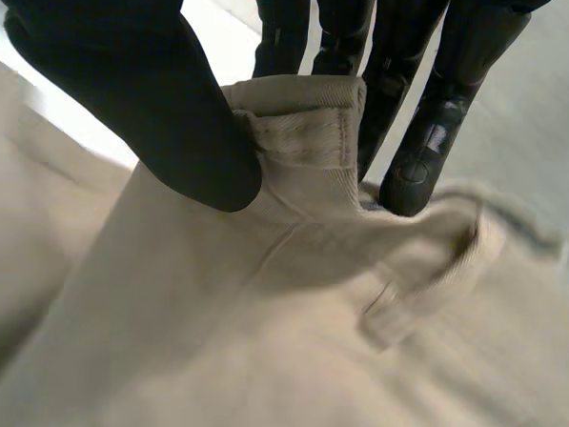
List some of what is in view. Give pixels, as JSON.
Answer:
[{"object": "waistband", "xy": [302, 136]}]

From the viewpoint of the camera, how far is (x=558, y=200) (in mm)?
548

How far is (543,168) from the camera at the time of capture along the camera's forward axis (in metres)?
0.561

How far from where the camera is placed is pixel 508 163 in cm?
59.0

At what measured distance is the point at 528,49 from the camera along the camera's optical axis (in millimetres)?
583

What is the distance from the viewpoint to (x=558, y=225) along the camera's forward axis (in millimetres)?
546

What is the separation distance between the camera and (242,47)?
2.632ft

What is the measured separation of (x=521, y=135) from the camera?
1.906 feet

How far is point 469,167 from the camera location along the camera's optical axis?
0.625 m

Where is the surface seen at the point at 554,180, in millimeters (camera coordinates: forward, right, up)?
(552, 405, 49)

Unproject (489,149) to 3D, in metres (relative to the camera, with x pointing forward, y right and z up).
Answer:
(0.608, 0.337, 0.106)
